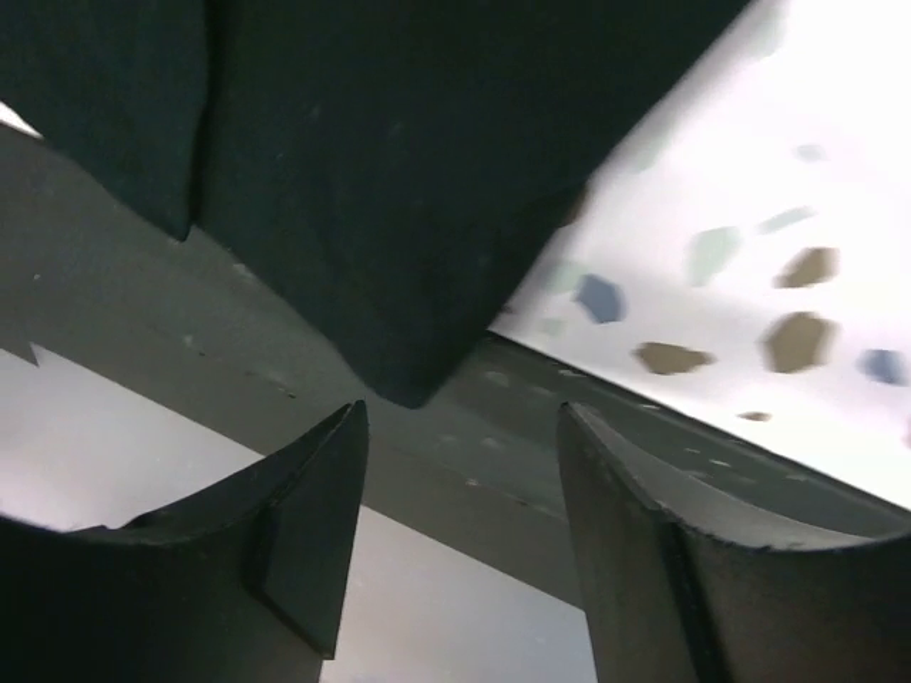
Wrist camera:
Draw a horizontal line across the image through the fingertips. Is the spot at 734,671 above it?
No

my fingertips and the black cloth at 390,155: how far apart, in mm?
Approximately 72 mm

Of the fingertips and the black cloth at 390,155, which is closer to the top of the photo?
The black cloth at 390,155

